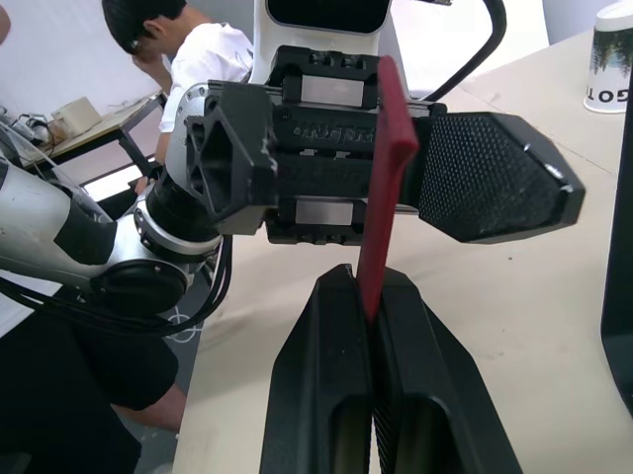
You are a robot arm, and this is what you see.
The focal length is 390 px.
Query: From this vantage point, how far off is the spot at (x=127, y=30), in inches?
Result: Roughly 38.4 inches from the viewpoint.
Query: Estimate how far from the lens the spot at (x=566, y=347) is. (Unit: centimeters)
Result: 22.3 centimeters, roughly.
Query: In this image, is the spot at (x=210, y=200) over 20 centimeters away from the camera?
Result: no
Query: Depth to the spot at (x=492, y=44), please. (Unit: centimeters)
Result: Depth: 15.0 centimeters.
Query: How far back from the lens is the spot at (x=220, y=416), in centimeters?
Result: Roughly 27.5 centimeters from the viewpoint.
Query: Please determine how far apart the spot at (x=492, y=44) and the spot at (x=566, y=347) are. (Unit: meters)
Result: Estimated: 0.176 meters.
